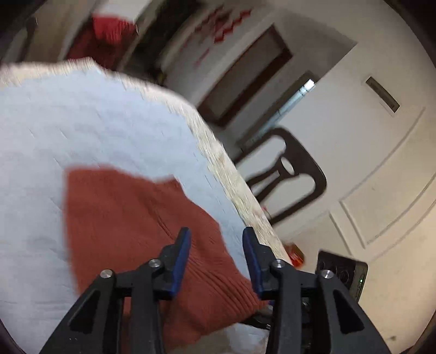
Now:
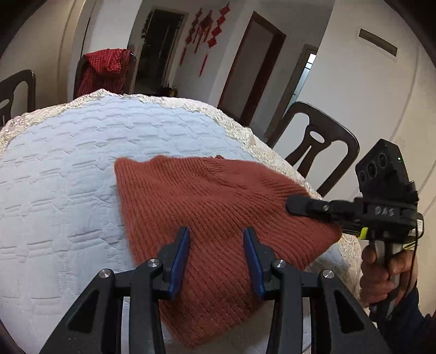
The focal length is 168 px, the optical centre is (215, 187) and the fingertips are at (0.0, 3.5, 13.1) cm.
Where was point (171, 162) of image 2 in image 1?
[122, 179]
